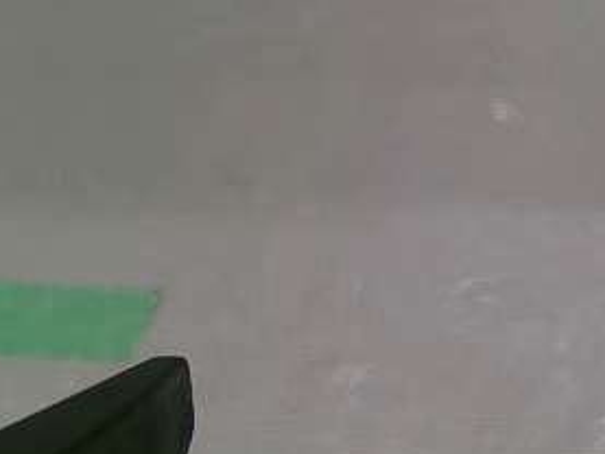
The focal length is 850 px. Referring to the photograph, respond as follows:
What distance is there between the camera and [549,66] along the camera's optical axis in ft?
0.736

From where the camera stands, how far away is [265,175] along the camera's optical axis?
0.231 metres

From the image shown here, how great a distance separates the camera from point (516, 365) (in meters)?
0.214

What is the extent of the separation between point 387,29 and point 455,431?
110 mm

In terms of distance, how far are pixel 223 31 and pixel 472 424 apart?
12.6 centimetres

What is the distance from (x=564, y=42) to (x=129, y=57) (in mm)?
119

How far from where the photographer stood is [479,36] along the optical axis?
228mm

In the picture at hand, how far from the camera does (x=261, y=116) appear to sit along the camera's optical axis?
0.233 m

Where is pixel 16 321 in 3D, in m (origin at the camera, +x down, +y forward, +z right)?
(0.025, 0.234, -0.074)

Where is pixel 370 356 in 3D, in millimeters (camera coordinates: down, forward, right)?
(34, 220, 18)

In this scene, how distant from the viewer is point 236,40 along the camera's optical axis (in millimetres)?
238

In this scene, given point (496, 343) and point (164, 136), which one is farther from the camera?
point (164, 136)

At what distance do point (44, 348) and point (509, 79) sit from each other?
142mm

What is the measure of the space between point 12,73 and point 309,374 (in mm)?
116

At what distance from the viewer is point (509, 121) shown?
0.224 meters

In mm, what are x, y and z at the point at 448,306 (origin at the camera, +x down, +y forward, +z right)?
(21, 219, 38)

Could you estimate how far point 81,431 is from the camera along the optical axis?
0.084 metres

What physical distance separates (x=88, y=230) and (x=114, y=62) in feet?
0.153

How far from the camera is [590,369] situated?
21.1 centimetres
